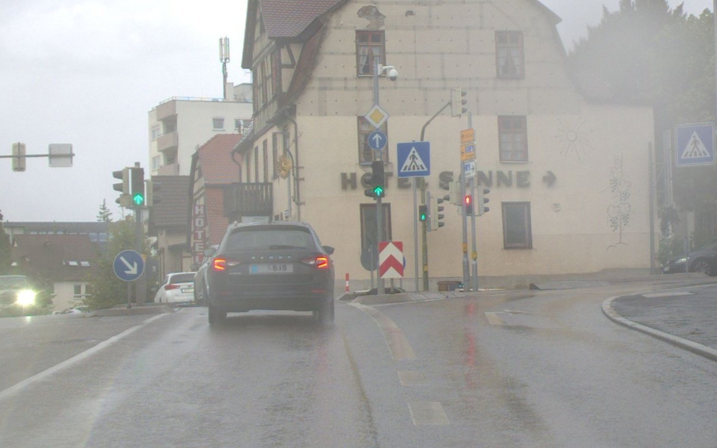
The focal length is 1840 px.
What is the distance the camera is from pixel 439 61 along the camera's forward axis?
211 ft

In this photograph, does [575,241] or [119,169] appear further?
[575,241]

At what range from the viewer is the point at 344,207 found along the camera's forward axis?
63.2 m

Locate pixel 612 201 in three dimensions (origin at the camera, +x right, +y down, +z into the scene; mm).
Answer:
(9019, -792, 65066)

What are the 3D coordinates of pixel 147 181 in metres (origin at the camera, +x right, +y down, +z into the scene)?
(-4.52, -0.90, 39.46)

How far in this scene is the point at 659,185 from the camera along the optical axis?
2579 inches

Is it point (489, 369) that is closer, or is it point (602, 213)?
point (489, 369)

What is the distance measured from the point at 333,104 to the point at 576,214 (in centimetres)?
944

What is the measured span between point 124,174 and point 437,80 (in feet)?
99.1

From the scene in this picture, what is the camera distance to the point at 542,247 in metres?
64.4

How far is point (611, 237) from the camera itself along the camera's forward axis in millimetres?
65008

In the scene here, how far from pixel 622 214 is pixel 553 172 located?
2.92m

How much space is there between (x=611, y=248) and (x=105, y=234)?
107 feet

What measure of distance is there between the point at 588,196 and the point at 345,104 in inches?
365

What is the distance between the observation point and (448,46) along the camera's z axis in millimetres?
64357

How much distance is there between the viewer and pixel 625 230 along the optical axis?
6512 cm

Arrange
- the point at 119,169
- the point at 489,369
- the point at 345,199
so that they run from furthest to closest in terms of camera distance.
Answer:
the point at 345,199 > the point at 489,369 > the point at 119,169

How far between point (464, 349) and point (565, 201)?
26670mm

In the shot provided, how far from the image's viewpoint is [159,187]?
39.4 metres

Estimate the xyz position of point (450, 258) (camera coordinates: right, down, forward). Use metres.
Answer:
(3.20, 1.18, 63.77)

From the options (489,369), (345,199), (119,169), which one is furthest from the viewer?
(345,199)

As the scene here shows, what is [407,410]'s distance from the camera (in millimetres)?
40158
